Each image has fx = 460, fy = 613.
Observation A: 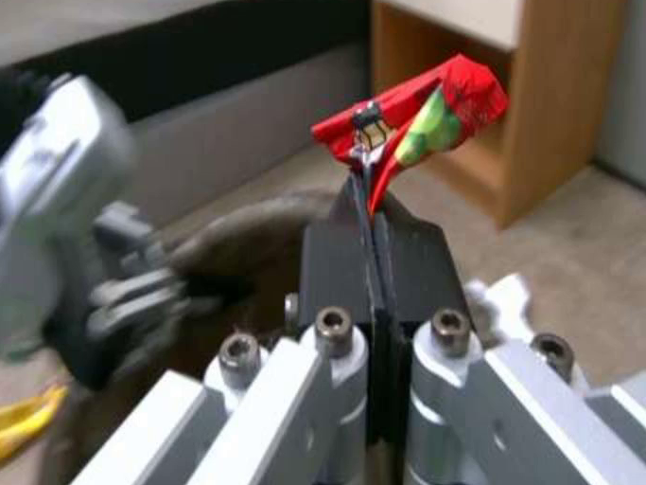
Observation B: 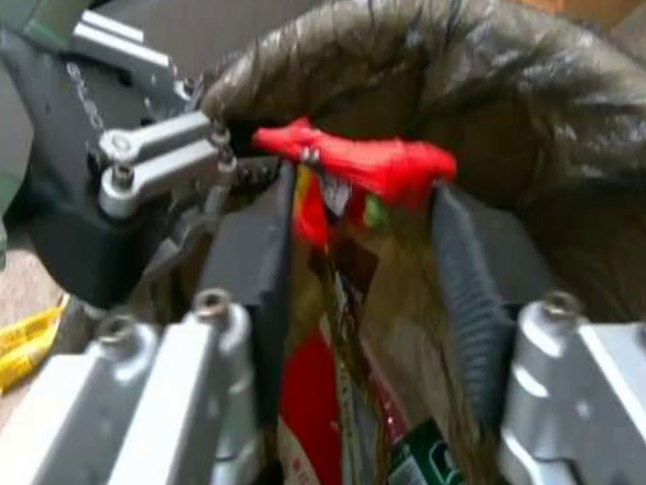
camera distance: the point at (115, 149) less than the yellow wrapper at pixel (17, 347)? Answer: Yes.
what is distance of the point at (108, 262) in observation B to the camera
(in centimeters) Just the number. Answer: 15.2
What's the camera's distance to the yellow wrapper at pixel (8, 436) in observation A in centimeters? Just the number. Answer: 65.9
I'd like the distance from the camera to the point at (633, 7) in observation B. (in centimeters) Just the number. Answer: 83.6
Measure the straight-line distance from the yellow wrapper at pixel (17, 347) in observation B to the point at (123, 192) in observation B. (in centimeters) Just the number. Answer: 60.5
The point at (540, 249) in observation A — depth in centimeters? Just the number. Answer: 85.6
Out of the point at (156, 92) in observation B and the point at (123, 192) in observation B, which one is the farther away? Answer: point at (156, 92) in observation B
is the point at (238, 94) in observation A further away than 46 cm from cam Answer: Yes.
